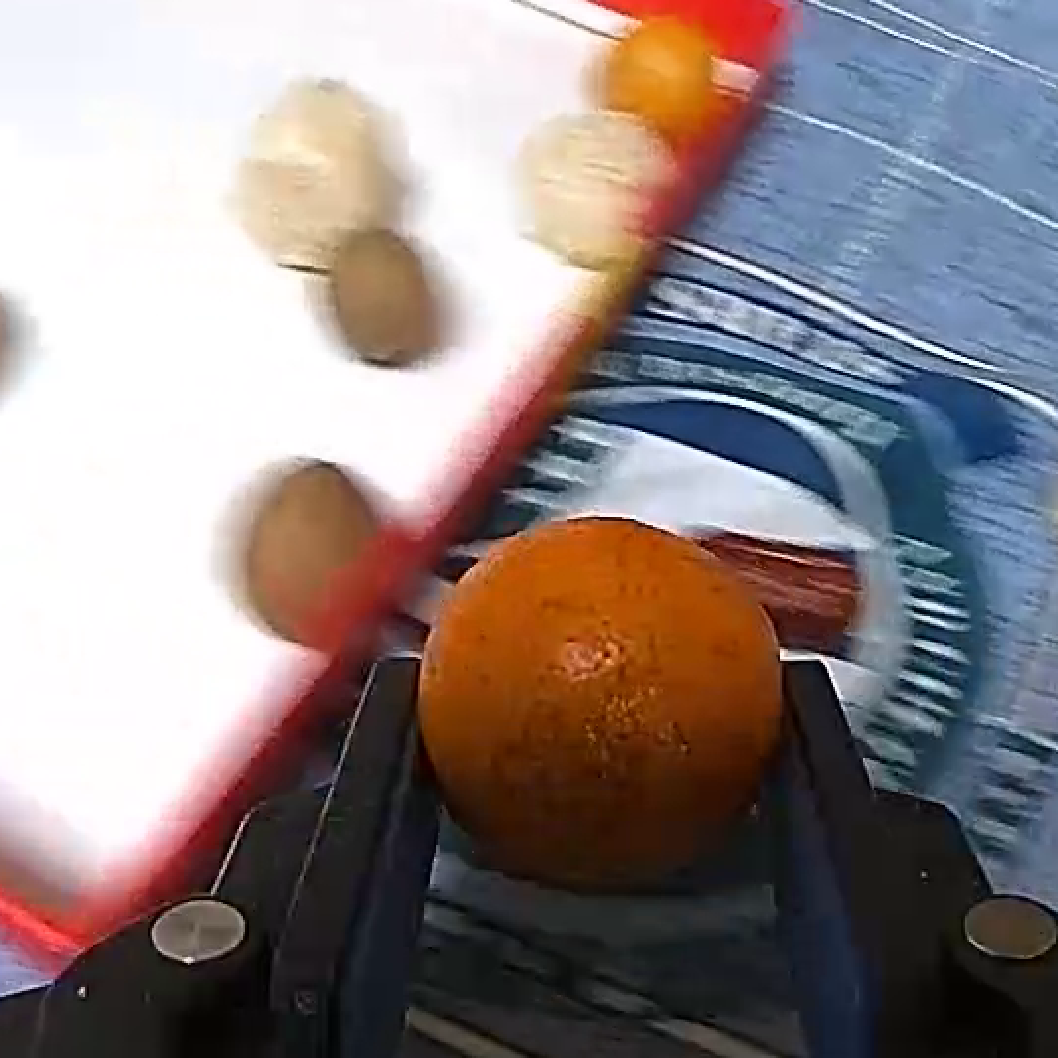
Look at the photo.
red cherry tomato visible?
No
